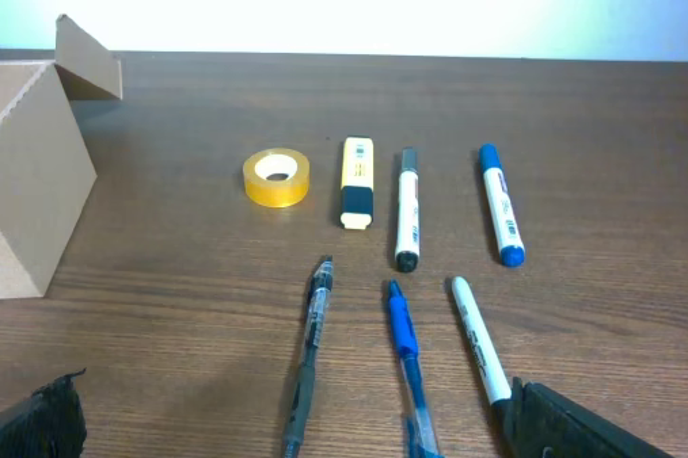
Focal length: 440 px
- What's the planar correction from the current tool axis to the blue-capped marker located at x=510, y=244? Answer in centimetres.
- It's 14.2 centimetres right and 5.4 centimetres down.
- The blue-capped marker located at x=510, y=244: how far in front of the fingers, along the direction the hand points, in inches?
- Still 7.9 inches.
